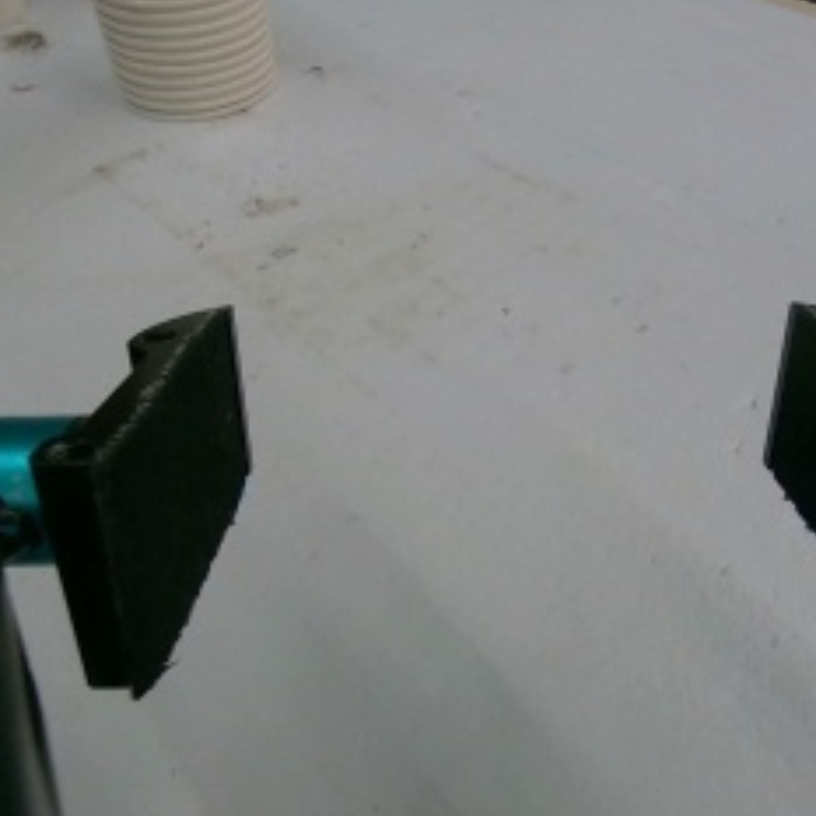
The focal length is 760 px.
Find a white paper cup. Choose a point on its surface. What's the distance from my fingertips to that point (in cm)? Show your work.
Where the fingertips would meet: at (506, 453), depth ≈ 11.2 cm
White paper cup: at (187, 36), depth ≈ 31.1 cm
Forward = object depth − fingertip depth = 31.1 − 11.2 = 19.9 cm
Right of the fingertips ≈ -11.5 cm
Down from the fingertips ≈ -15.7 cm
Straight-line distance = √(forward² + right² + down²) = √(19.9² + (-11.5)² + (-15.7)²) = 27.8 cm
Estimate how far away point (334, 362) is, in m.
0.233
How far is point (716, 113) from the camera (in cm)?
34.1
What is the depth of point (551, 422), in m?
0.217
